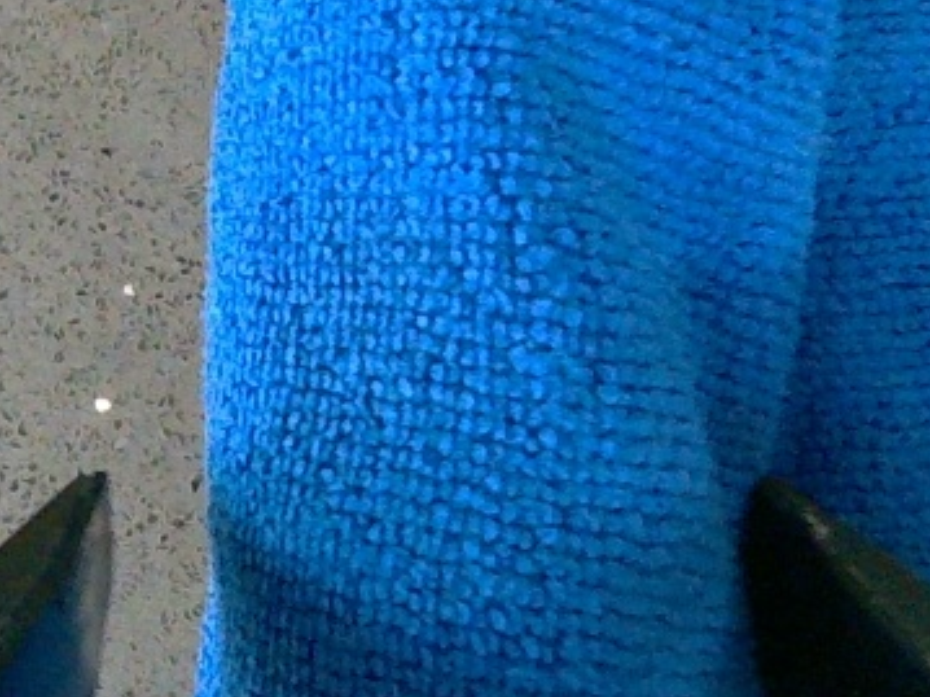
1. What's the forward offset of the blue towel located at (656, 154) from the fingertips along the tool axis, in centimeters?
0.6 cm
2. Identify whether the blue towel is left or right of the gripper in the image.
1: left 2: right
2: right
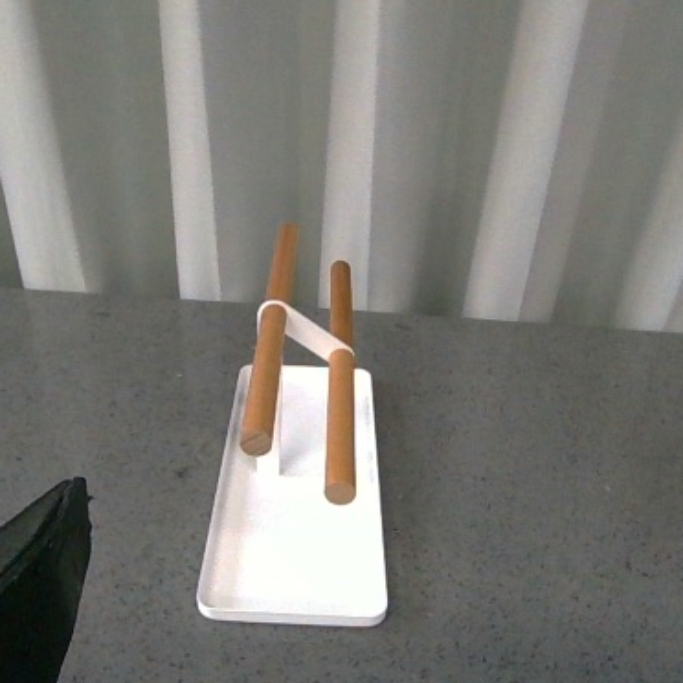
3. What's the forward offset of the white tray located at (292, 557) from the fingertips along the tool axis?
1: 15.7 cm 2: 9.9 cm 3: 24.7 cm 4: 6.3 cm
3: 24.7 cm
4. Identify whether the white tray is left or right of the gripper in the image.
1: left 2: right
1: left
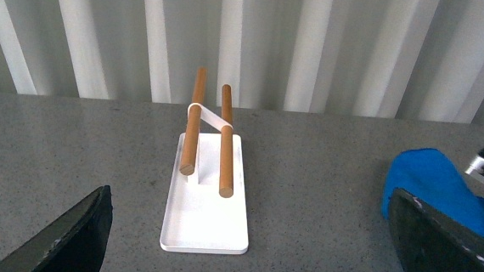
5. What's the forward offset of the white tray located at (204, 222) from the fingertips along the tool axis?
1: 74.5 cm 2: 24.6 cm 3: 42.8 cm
2: 24.6 cm
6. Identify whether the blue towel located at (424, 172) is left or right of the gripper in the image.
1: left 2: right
2: right
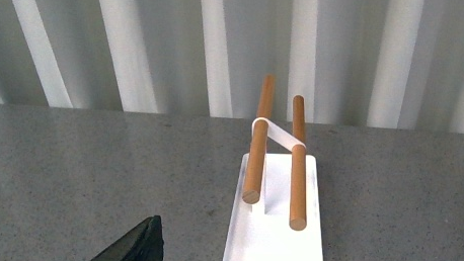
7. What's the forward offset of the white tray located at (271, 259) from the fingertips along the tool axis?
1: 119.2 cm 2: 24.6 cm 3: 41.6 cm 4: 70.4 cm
2: 24.6 cm
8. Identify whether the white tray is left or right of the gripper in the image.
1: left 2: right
1: left
